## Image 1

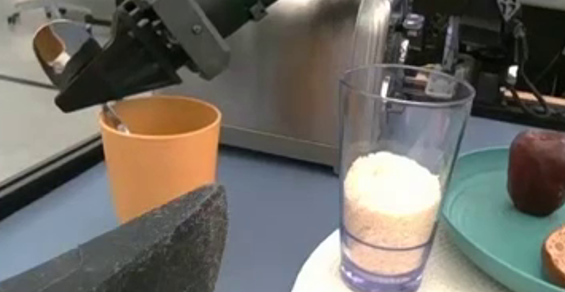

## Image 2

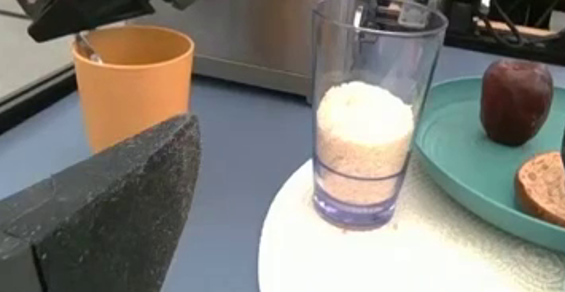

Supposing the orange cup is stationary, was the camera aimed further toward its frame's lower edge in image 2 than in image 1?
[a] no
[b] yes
b
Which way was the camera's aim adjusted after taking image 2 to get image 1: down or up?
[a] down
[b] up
b
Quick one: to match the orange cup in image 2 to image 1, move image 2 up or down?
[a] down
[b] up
a
